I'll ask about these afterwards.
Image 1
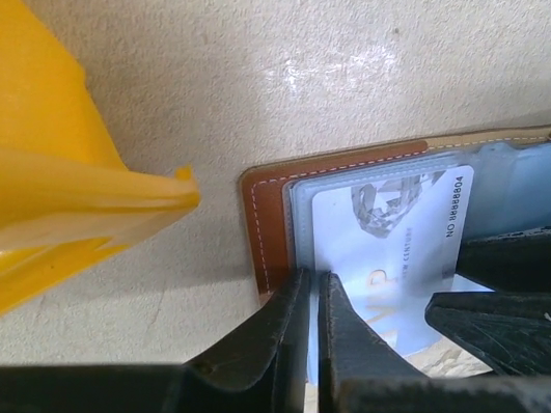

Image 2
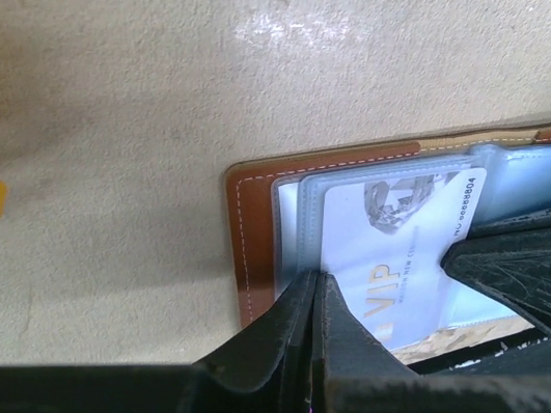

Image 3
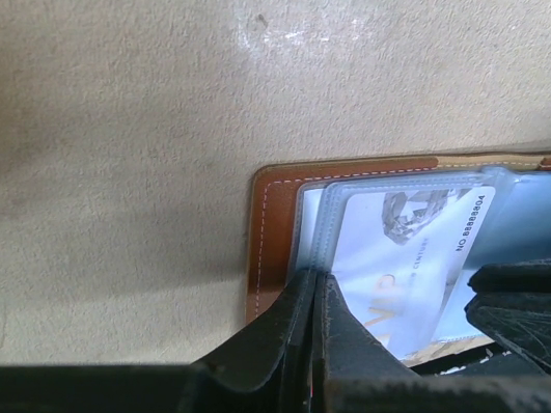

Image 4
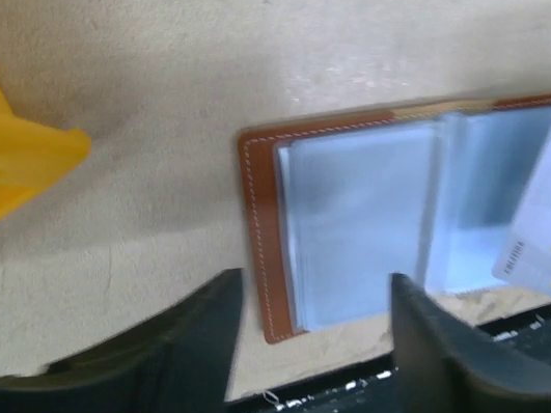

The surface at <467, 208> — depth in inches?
7.3 in
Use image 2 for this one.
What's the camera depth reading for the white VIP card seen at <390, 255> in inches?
5.9 in
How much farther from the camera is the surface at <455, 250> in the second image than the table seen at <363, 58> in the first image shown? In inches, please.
1.5 in
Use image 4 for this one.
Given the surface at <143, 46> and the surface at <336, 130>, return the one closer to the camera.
The surface at <143, 46>
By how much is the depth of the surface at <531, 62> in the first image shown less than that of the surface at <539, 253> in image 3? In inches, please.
1.9 in
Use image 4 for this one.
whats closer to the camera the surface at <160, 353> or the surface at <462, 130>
The surface at <160, 353>
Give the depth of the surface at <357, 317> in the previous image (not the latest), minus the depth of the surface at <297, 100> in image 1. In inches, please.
1.8 in
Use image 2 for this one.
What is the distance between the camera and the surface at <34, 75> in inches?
3.7 in
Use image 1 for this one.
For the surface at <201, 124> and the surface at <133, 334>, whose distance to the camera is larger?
The surface at <133, 334>
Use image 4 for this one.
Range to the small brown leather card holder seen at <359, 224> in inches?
7.0 in
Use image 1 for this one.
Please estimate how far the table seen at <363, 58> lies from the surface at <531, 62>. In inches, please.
2.2 in
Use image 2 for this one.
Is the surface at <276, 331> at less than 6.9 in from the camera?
Yes
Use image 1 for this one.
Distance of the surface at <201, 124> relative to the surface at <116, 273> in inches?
2.1 in
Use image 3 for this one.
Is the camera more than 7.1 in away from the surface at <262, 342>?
No
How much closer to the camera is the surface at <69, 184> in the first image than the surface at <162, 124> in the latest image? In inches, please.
3.8 in
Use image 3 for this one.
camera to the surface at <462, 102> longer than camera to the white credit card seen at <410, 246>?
No
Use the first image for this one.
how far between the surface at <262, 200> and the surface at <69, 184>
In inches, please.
3.2 in
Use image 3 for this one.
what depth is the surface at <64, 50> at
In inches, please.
3.6 in
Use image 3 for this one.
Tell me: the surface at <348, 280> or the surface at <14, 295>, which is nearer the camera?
The surface at <14, 295>
